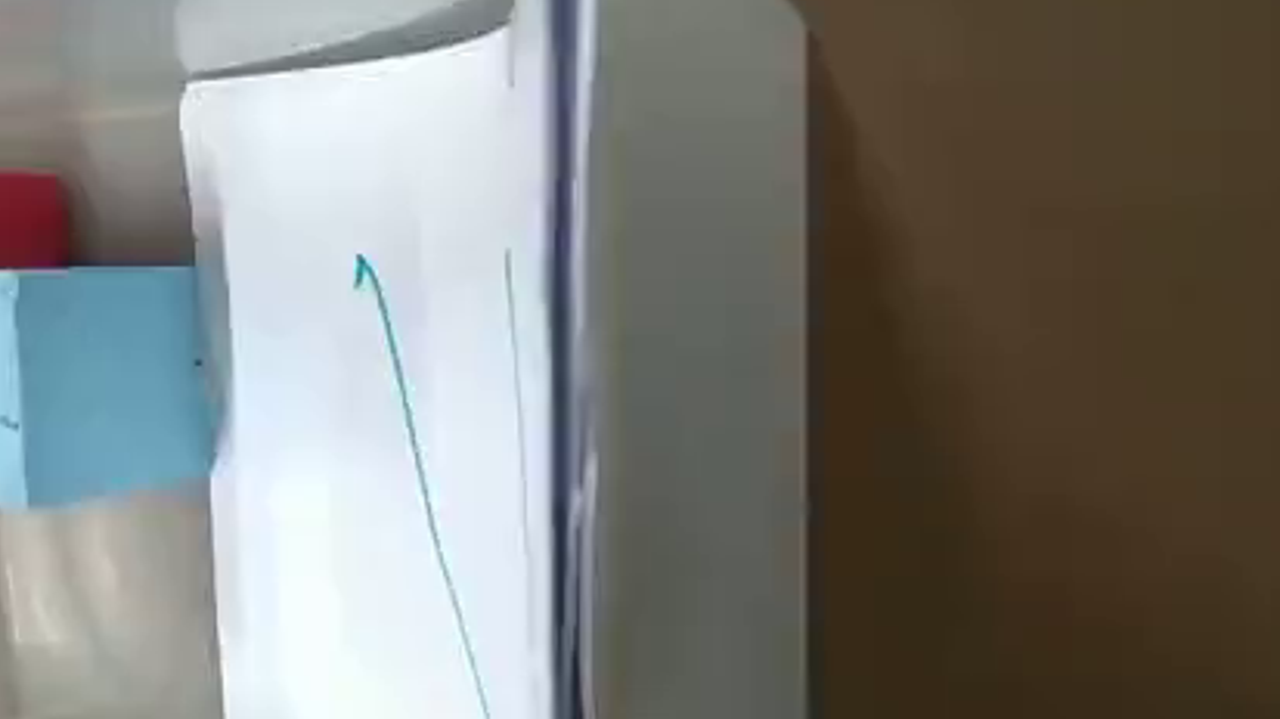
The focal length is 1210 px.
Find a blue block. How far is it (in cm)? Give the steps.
Pixel: (41, 388)
Opposite edges: (44, 269), (50, 505)
Size in pixels = √((50 − 44)² + (505 − 269)²) = 236 px
Physical size ≈ 5.9 cm
Distance from the camera = focal length × physical size / size in pixels = 1210 × 5.9 / 236 = 30.2 cm
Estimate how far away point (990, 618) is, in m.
0.235
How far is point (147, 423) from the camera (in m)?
0.327
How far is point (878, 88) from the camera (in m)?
0.232
